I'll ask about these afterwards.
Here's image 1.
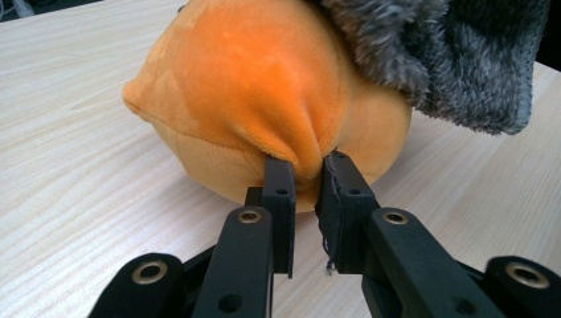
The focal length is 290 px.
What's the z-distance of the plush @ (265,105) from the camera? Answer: 8.9 centimetres.
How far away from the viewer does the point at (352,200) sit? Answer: 7.6 centimetres.
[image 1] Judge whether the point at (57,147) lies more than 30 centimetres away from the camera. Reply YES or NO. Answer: NO.
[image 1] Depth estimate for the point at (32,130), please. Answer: 20.3 centimetres.
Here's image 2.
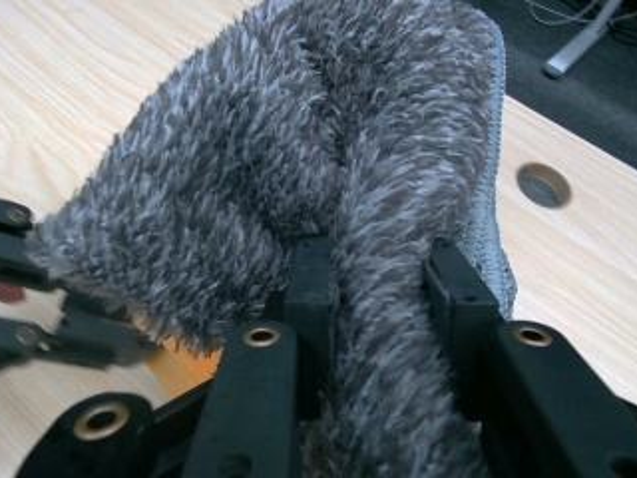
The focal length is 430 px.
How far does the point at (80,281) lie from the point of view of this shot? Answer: 10.3 centimetres.
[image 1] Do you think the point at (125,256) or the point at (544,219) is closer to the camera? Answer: The point at (125,256).
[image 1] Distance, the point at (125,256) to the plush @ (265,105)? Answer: 12.4 centimetres.
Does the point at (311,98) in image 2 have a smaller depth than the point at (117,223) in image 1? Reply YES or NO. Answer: YES.
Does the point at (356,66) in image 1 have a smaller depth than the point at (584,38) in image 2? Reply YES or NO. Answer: YES.
